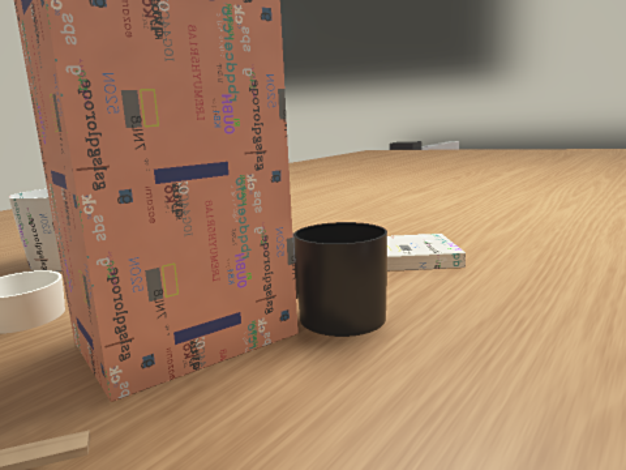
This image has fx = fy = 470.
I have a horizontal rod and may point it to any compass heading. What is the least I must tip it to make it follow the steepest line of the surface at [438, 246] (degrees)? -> 0
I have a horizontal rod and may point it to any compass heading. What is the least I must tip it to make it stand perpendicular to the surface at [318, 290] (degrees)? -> 1
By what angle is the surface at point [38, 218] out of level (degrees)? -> 86
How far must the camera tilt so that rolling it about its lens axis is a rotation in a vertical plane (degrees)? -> 14
